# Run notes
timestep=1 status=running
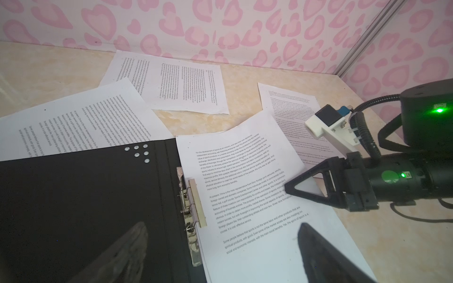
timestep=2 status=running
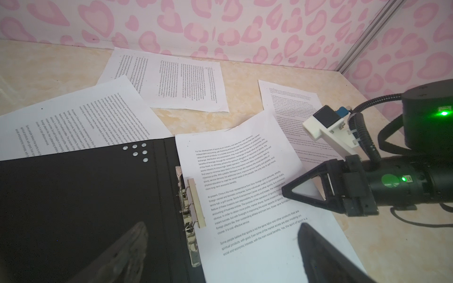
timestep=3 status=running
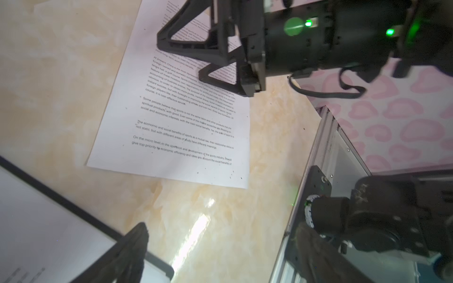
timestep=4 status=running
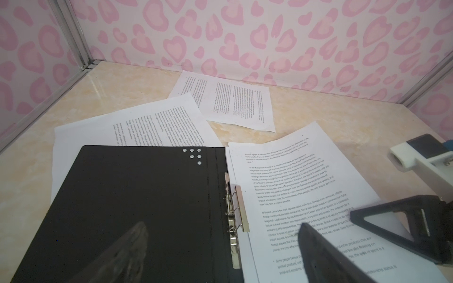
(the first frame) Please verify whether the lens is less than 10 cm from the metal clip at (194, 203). no
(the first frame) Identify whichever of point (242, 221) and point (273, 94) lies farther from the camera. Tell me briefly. Looks like point (273, 94).
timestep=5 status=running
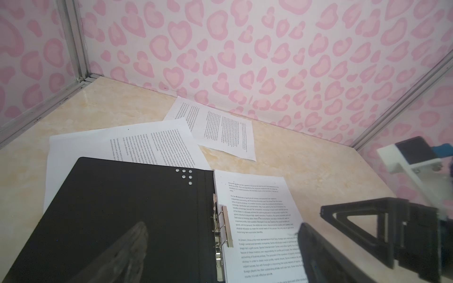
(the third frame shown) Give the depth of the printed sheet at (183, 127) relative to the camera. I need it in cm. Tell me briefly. That's 22.8 cm.
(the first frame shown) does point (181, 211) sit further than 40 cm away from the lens no
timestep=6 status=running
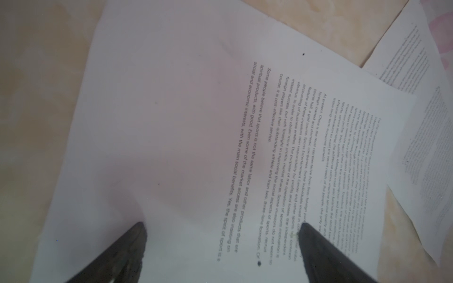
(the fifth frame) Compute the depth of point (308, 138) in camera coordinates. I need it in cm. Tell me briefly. Estimated at 68.9 cm.
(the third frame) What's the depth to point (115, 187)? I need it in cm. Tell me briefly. Looks like 16.8 cm.
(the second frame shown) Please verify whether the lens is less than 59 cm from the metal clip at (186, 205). yes
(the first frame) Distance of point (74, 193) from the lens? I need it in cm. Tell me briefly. Roughly 22.5 cm from the viewpoint.
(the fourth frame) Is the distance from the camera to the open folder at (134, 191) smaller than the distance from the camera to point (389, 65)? yes
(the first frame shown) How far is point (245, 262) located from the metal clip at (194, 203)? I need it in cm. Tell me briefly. It's about 10.6 cm.
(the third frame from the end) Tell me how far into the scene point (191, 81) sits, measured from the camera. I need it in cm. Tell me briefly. Approximately 50.1 cm.
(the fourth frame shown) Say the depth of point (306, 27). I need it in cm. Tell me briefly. Around 47.5 cm.
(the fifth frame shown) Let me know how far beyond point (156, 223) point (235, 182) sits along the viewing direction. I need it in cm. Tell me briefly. It's 11.1 cm farther away.
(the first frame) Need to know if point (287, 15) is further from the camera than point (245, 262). yes
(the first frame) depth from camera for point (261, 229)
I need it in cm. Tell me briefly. About 25.4 cm from the camera.
